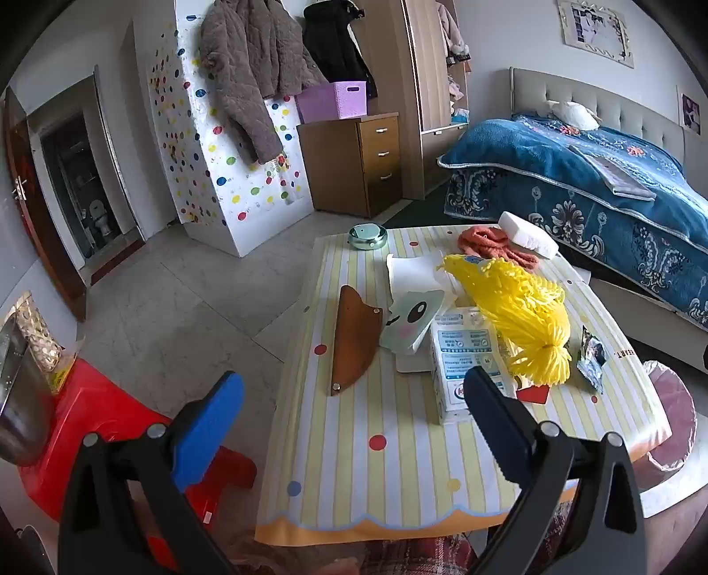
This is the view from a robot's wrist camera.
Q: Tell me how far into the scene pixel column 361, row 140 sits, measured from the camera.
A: about 1.220 metres
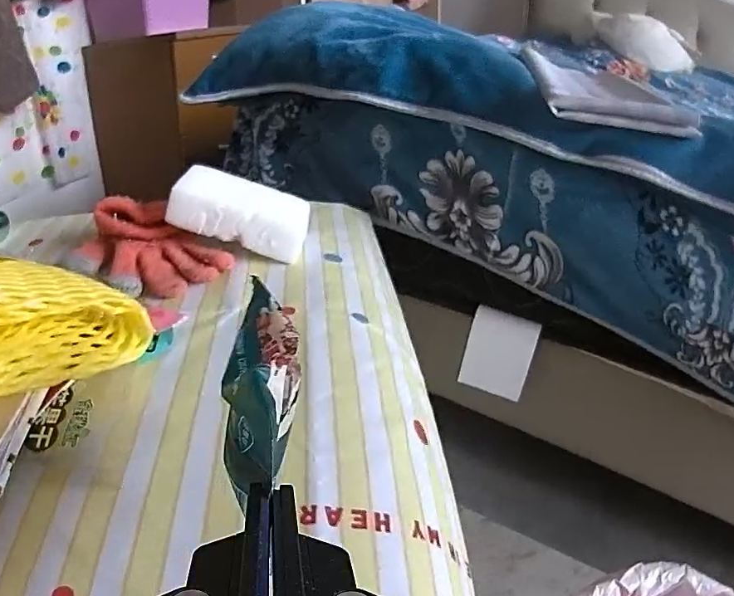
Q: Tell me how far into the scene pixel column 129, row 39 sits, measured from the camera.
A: about 1.260 metres
